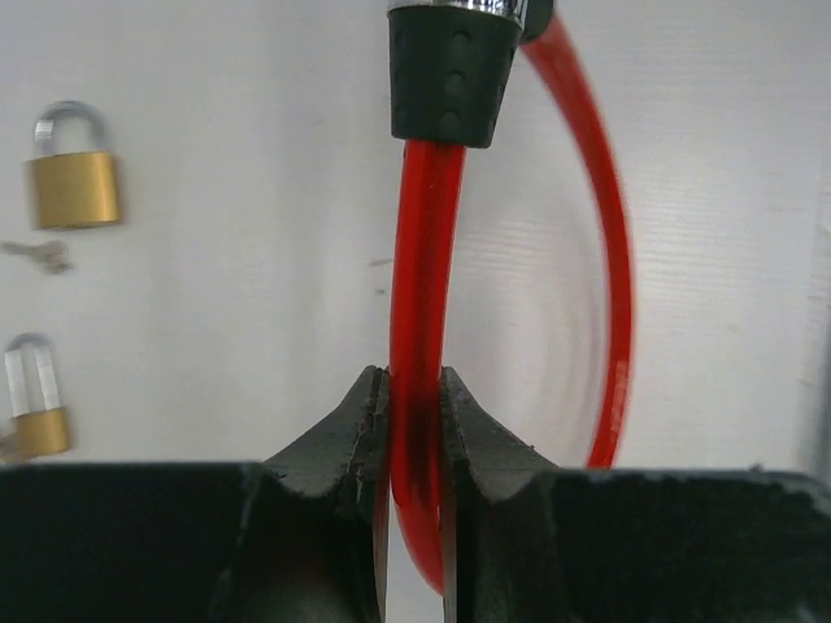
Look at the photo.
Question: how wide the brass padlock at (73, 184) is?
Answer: about 4.8 centimetres

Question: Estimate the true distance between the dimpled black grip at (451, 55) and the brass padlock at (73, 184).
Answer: about 27.6 centimetres

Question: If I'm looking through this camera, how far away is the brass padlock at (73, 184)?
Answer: about 28.1 centimetres

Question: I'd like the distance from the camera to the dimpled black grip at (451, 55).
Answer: about 9.1 centimetres

